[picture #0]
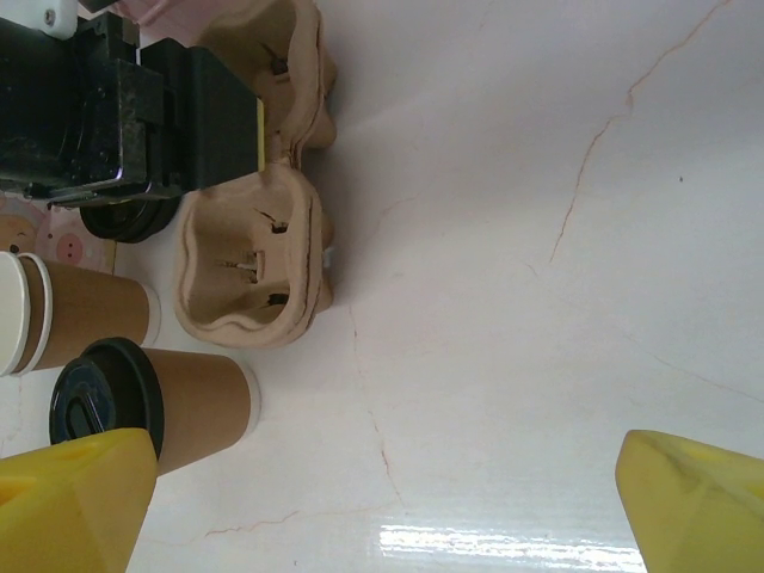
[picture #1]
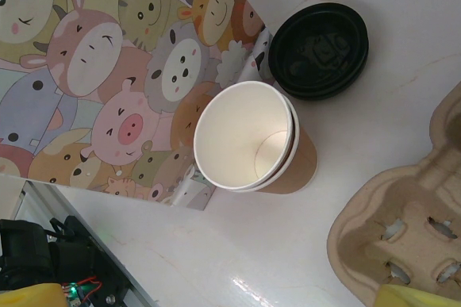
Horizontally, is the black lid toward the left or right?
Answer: right
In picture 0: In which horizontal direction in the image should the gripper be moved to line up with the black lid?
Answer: left
